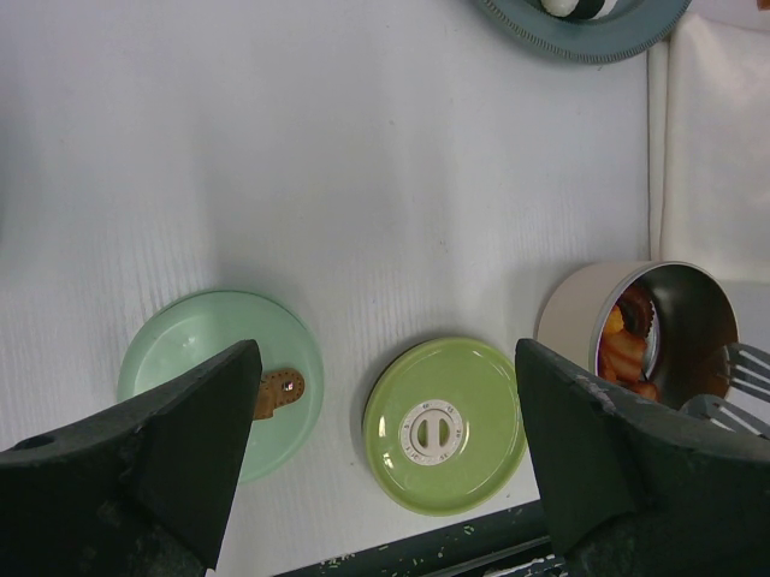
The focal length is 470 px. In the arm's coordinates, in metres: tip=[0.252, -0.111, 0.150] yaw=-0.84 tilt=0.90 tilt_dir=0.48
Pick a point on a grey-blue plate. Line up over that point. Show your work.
Grey-blue plate: at (621, 35)
Going straight down, the gripper lands at: (320, 315)
Error right in the image ≈ 0.202 m
Error up in the image ≈ 0.185 m
Image right, in the arm's axes = (cos(yaw), sin(yaw)) = (cos(-0.84), sin(-0.84)) = (0.667, -0.745)
Image up, in the arm's axes = (-sin(yaw), cos(yaw)) = (0.745, 0.667)
Move = error right · image right + error up · image up = 0.202 · (0.667, -0.745) + 0.185 · (0.745, 0.667) = (0.273, -0.027) m
Goal = tip + move = (0.252, -0.111) + (0.273, -0.027) = (0.525, -0.138) m
Length of the move = √(0.273² + (-0.027)²) = 0.274 m
Already lined up (within 0.02 m)? 0.274 ≥ 0.02, so no
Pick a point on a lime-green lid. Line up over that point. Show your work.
Lime-green lid: at (445, 441)
Going straight down, the gripper lands at: (320, 315)
Error right in the image ≈ 0.078 m
Error up in the image ≈ -0.084 m
Image right, in the arm's axes = (cos(yaw), sin(yaw)) = (cos(-0.84), sin(-0.84)) = (0.667, -0.745)
Image up, in the arm's axes = (-sin(yaw), cos(yaw)) = (0.745, 0.667)
Move = error right · image right + error up · image up = 0.078 · (0.667, -0.745) + (-0.084) · (0.745, 0.667) = (-0.011, -0.114) m
Goal = tip + move = (0.252, -0.111) + (-0.011, -0.114) = (0.241, -0.225) m
Length of the move = √((-0.011)² + (-0.114)²) = 0.115 m
Already lined up (within 0.02 m)? 0.115 ≥ 0.02, so no
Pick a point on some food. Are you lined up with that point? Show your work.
Food: at (629, 321)
Going straight down, the gripper lands at: (320, 315)
Error right in the image ≈ 0.217 m
Error up in the image ≈ -0.011 m
Image right, in the arm's axes = (cos(yaw), sin(yaw)) = (cos(-0.84), sin(-0.84)) = (0.667, -0.745)
Image up, in the arm's axes = (-sin(yaw), cos(yaw)) = (0.745, 0.667)
Move = error right · image right + error up · image up = 0.217 · (0.667, -0.745) + (-0.011) · (0.745, 0.667) = (0.137, -0.169) m
Goal = tip + move = (0.252, -0.111) + (0.137, -0.169) = (0.389, -0.280) m
Length of the move = √(0.137² + (-0.169)²) = 0.218 m
Lined up (within 0.02 m)? 0.218 ≥ 0.02, so no
